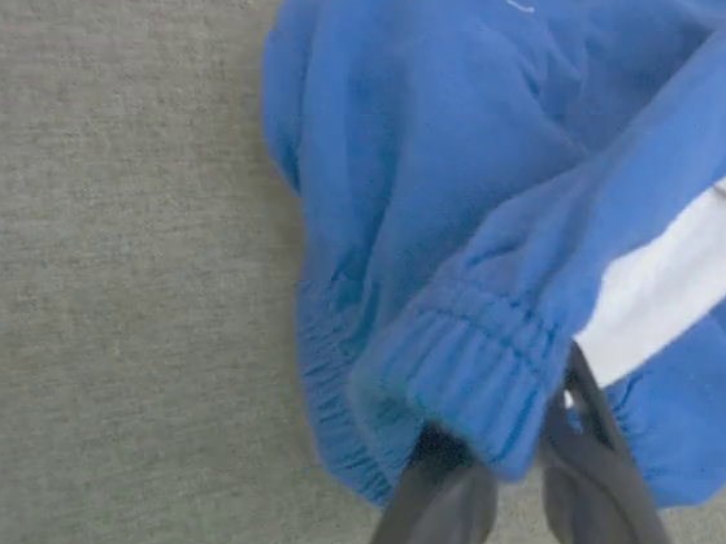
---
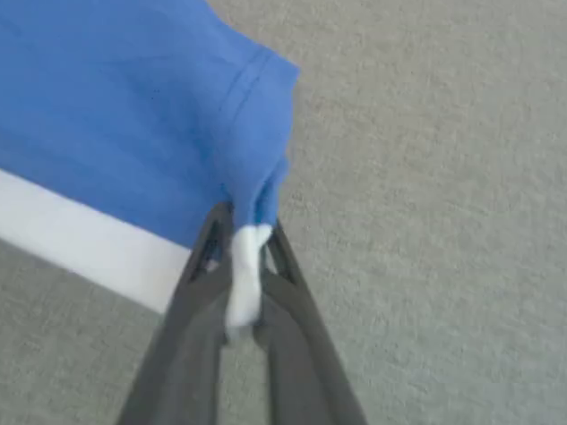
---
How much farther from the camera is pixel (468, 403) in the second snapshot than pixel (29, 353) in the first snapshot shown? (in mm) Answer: 31
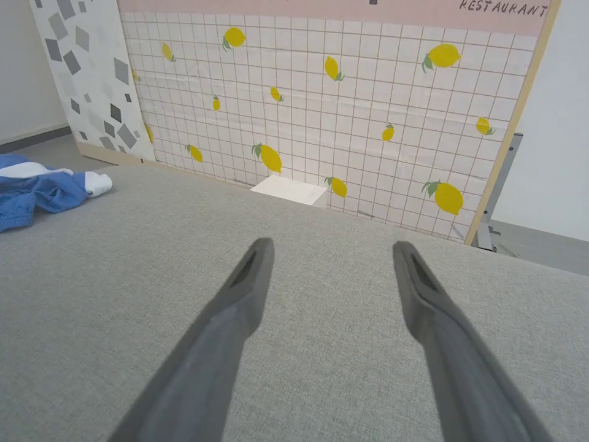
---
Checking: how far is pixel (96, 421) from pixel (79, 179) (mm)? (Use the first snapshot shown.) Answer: 55
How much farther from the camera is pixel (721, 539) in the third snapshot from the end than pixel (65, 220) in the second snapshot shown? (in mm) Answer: 29
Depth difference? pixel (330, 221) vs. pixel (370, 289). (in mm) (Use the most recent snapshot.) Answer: 125
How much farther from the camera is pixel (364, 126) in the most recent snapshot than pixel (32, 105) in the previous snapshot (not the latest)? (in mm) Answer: 683
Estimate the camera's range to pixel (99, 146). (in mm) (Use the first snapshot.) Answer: 163
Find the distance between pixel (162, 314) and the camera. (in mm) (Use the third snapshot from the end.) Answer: 160
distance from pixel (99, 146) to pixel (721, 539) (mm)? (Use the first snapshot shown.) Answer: 227
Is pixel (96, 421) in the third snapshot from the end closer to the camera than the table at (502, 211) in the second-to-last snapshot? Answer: Yes
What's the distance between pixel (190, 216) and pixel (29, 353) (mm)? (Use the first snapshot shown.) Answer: 46
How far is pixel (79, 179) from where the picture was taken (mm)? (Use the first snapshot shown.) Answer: 160
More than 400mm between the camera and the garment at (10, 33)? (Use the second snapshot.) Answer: No
